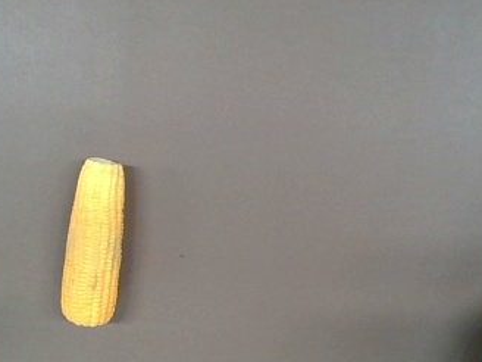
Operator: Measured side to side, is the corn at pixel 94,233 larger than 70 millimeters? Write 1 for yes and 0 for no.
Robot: 0
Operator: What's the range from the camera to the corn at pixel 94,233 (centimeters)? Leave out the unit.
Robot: 50.7
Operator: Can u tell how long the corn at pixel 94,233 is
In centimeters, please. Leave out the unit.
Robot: 15.3
